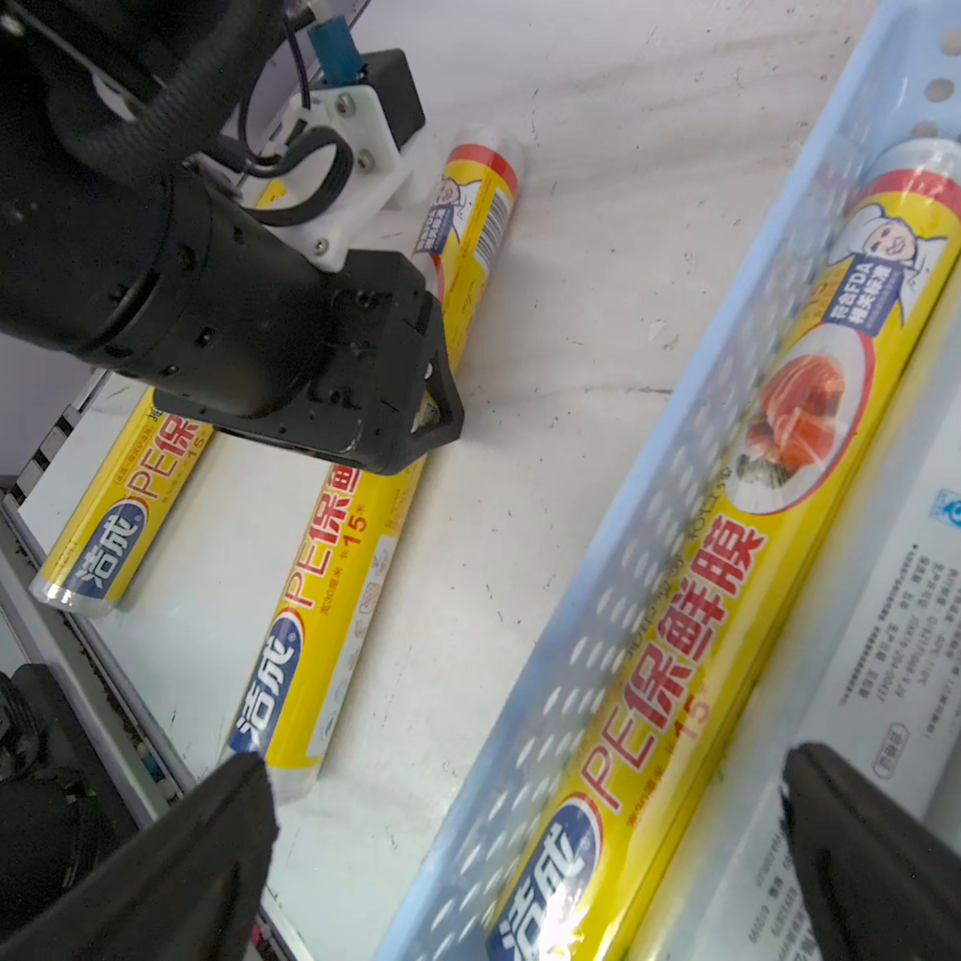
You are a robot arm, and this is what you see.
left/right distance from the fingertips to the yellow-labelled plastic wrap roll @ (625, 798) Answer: 0.030 metres to the right.
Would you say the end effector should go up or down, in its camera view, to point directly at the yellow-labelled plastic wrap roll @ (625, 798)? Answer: Down.
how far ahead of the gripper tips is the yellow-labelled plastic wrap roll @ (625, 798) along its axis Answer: 0.040 metres.
